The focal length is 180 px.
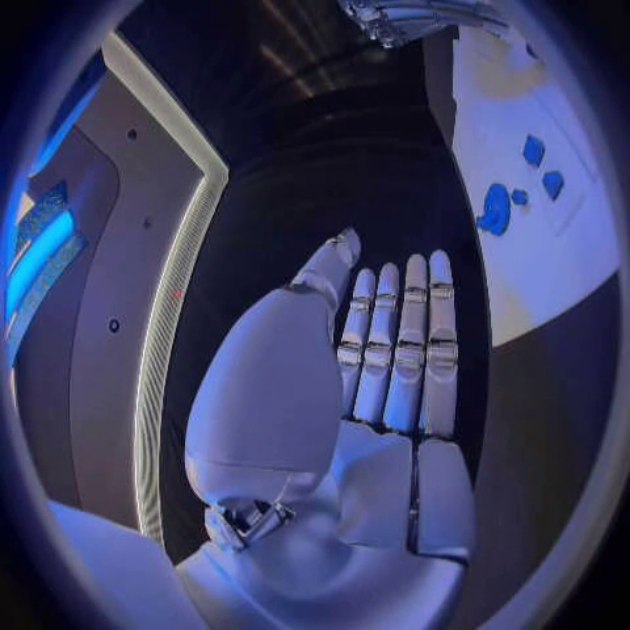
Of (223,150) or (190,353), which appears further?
(223,150)

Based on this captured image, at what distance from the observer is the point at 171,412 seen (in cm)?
97.1

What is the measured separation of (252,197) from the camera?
1.076m

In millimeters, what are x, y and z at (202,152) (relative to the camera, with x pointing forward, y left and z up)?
(1272, 1136, 1290)

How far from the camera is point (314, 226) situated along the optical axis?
2.496 ft

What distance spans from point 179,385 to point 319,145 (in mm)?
1573

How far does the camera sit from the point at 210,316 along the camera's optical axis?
95.3 centimetres

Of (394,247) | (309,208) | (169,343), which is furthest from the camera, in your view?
(169,343)

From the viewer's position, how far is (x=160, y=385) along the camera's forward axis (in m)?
1.019

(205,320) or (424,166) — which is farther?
(205,320)

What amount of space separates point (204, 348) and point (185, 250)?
771 millimetres

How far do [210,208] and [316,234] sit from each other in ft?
4.080

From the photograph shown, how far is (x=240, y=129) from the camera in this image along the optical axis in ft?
3.614

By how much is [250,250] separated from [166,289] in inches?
33.23

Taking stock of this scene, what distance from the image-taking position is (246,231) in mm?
995

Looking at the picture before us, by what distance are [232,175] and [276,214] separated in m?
0.988

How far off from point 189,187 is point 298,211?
1.236m

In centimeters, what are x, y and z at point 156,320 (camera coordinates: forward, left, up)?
(104.9, 124.6, -4.0)

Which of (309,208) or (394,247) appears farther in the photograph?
(309,208)

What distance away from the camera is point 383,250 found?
0.591 m

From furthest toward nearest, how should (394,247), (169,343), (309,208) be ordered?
(169,343) → (309,208) → (394,247)

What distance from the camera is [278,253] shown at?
814 mm

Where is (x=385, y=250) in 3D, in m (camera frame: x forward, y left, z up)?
(0.589, -0.243, 0.184)
